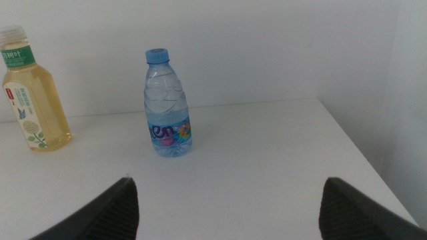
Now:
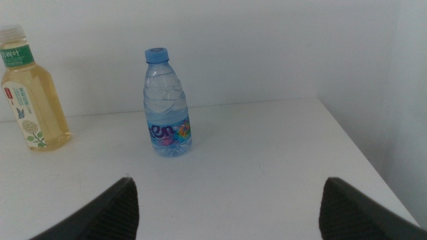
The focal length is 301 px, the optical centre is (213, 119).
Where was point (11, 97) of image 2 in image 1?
[12, 98]
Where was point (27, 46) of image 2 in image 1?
[28, 47]
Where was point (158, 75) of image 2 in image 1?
[158, 76]
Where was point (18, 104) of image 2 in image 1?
[19, 104]
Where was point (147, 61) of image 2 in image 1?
[148, 62]
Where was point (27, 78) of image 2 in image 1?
[28, 78]
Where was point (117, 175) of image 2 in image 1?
[117, 175]
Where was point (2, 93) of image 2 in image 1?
[3, 93]
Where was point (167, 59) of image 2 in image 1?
[168, 60]
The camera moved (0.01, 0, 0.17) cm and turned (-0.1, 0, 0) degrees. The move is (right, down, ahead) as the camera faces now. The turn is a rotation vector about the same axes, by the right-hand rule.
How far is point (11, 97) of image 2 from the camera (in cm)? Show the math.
Match in image 1: (12, 98)
Lens distortion: small
With the camera's turn undone = (12, 98) rotated by (0.1, 0, 0) degrees = (12, 97)
Shift in x = 12 - 11 = 1 px, too small to triangulate
Depth ≈ 48.0 cm
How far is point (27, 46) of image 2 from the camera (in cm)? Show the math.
Match in image 1: (28, 47)
Lens distortion: small
With the camera's turn undone = (28, 47) rotated by (0.1, 0, 0) degrees = (28, 46)
Shift in x = 28 - 27 = 1 px, too small to triangulate
Depth ≈ 47.5 cm
